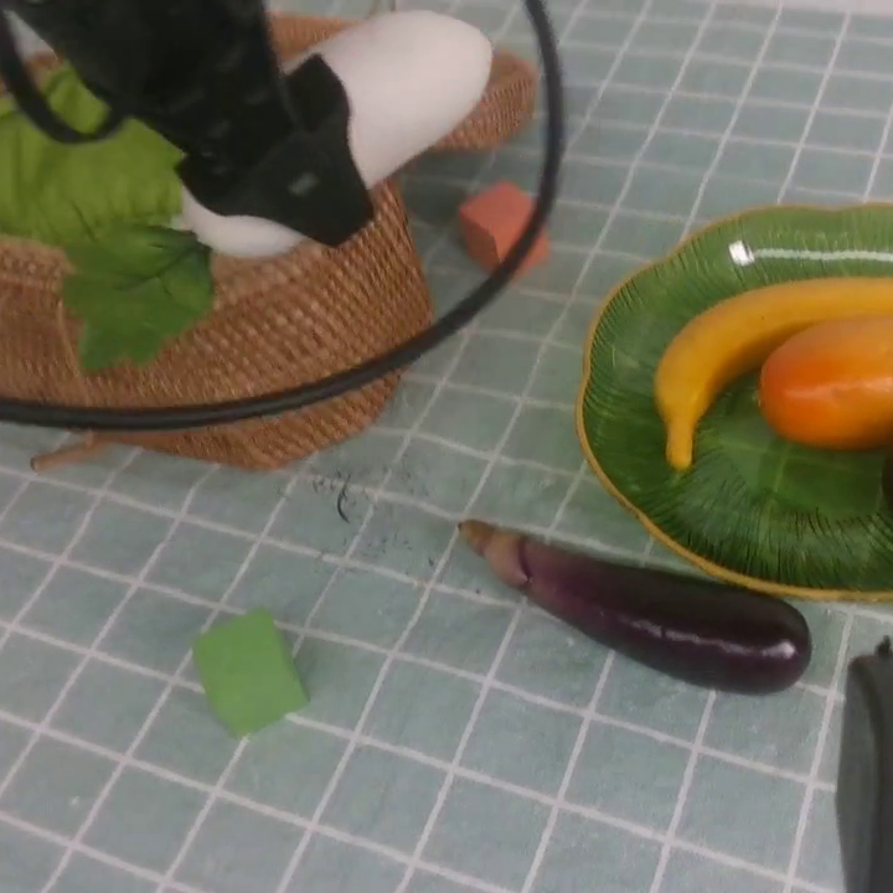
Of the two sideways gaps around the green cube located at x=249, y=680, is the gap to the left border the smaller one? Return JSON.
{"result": "yes"}
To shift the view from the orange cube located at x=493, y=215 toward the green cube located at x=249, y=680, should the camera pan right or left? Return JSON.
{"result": "left"}
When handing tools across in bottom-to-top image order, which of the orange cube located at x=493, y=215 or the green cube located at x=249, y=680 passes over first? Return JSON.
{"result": "the green cube"}
